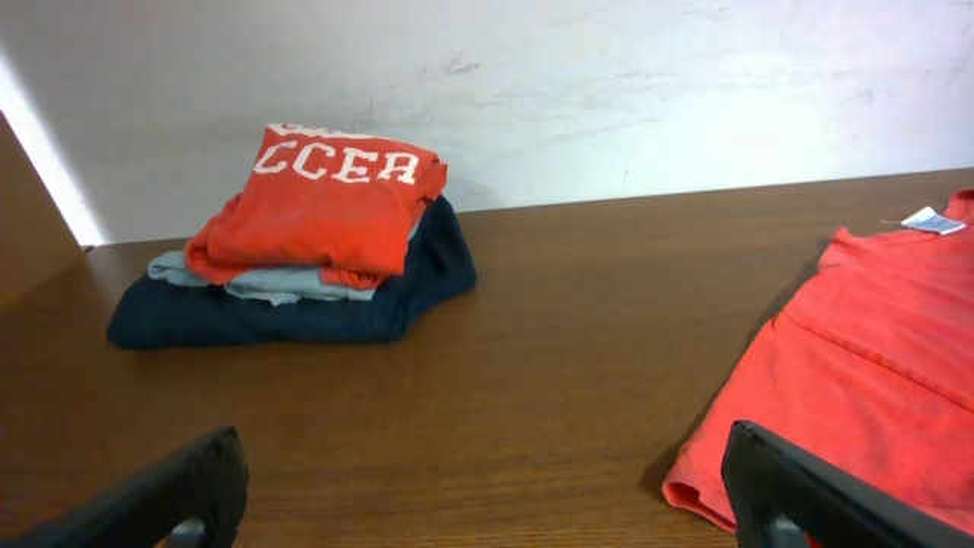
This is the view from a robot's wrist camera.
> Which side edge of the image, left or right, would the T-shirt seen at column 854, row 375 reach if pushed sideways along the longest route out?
left
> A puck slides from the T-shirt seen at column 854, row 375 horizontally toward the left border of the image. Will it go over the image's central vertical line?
yes
